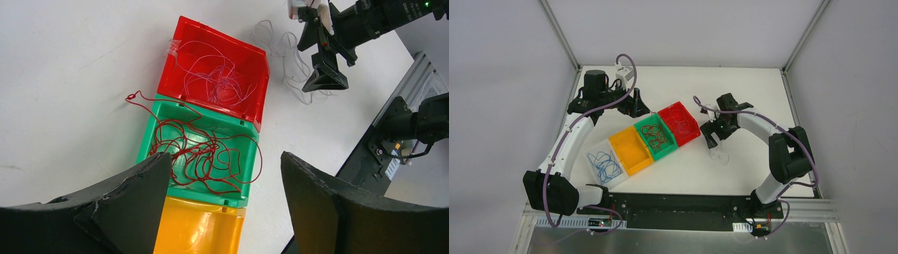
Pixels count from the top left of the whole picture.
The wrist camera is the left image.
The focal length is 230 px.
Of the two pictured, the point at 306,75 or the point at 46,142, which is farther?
the point at 306,75

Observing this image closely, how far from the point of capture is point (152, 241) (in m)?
0.116

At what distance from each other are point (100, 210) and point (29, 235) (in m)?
0.021

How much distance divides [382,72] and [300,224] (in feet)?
2.075

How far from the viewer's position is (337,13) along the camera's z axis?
1.096 feet

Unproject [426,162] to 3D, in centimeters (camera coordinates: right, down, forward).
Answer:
(53.4, 8.8, 60.9)

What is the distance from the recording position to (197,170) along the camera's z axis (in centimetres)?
36.5

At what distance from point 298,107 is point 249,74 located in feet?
0.451

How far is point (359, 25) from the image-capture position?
1.035 feet

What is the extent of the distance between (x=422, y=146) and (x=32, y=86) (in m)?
0.802

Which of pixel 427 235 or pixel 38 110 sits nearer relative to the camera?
pixel 427 235

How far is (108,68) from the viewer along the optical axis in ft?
1.136

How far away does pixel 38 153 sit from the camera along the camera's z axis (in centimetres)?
29.9

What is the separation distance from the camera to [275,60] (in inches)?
18.34

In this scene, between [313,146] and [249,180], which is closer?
[249,180]

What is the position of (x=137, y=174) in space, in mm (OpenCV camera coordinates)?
(-39, 20, 100)

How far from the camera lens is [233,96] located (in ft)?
1.331
